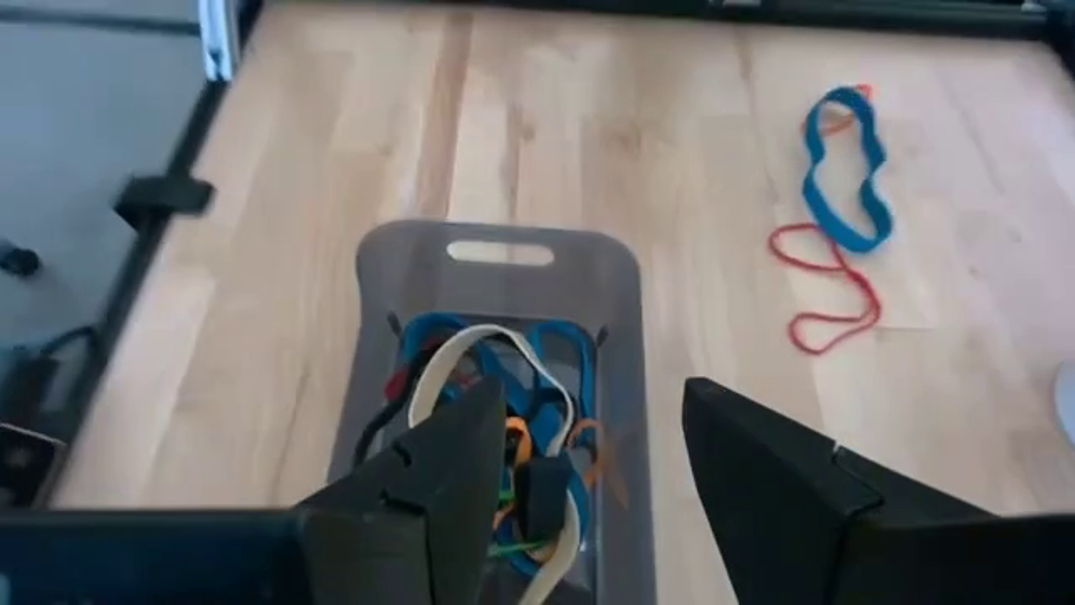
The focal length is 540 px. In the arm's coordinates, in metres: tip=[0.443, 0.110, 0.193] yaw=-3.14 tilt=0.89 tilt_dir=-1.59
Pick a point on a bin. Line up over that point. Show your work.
Bin: at (501, 276)
Spot straight below the gripper: (555, 524)
Error right in the picture: about -0.030 m
Error up in the picture: about 0.127 m
Picture right, in the arm's axes = (cos(yaw), sin(yaw)) = (cos(-3.14), sin(-3.14)) = (-1.000, -0.002)
Picture up, in the arm's axes = (-sin(yaw), cos(yaw)) = (0.002, -1.000)
Move = error right * picture right + error up * picture up = -0.030 * (-1.000, -0.002) + 0.127 * (0.002, -1.000) = (0.030, -0.127) m
Goal = tip + move = (0.443, 0.110) + (0.030, -0.127) = (0.473, -0.017) m
Length of the move = sqrt(0.030^2 + (-0.127)^2) = 0.130 m
Lined up before moving (within 0.02 m)? 0.130 >= 0.02, so no
